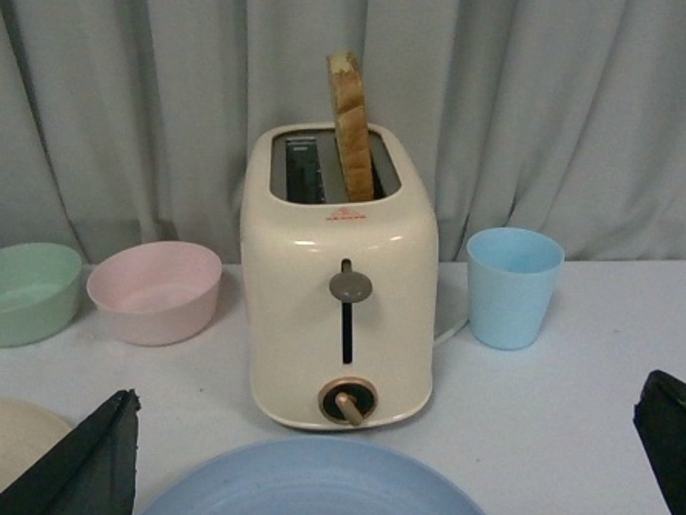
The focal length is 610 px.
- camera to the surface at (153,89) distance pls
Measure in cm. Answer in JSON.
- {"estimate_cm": 51.7}
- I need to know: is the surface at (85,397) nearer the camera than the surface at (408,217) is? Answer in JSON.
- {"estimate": false}
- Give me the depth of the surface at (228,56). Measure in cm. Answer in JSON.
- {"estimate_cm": 49.5}
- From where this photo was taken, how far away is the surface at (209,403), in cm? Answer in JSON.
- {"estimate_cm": 46.0}
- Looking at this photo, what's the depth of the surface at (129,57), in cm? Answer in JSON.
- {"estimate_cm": 49.5}
